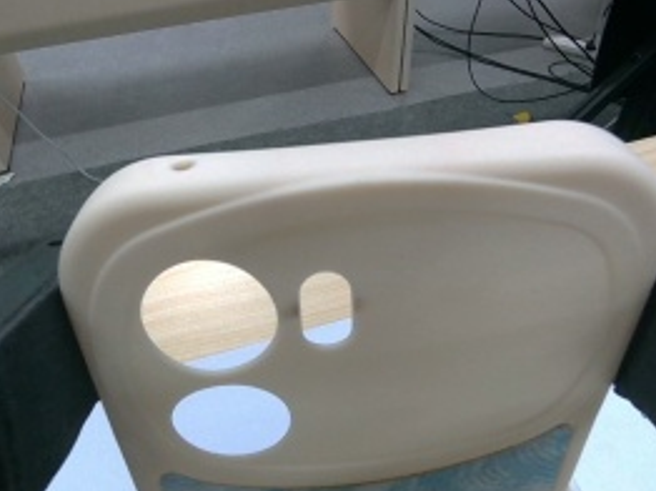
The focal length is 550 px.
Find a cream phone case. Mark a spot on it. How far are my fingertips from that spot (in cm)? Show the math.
Where the fingertips would meet: at (355, 247), depth ≈ 11.4 cm
Cream phone case: at (406, 274), depth ≈ 7.4 cm
Forward = object depth - fingertip depth = 7.4 - 11.4 = -4.0 cm
Right of the fingertips ≈ 0.4 cm
Down from the fingertips ≈ 0.1 cm
Straight-line distance = √(forward² + right² + down²) = √((-4.0)² + 0.4² + 0.1²) = 4.0 cm
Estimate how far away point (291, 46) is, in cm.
206.0
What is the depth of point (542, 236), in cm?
7.2
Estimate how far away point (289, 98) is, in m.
1.77
